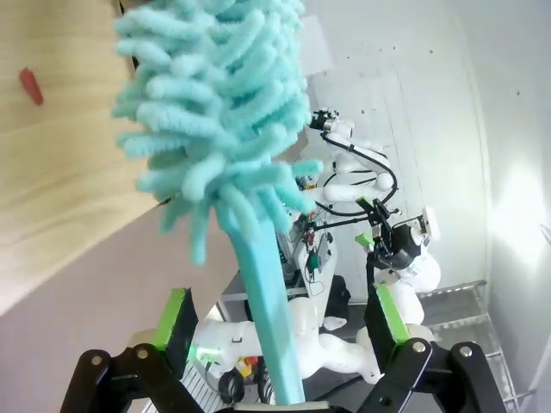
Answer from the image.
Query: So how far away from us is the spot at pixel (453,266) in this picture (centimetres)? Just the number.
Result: 359.5
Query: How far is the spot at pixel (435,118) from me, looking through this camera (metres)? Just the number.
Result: 2.973
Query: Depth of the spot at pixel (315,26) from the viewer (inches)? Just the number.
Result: 73.6
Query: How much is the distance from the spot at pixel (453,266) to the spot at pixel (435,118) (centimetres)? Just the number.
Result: 192.5
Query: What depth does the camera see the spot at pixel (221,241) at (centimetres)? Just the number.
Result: 96.7
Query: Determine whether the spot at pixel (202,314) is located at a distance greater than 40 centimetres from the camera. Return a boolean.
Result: True
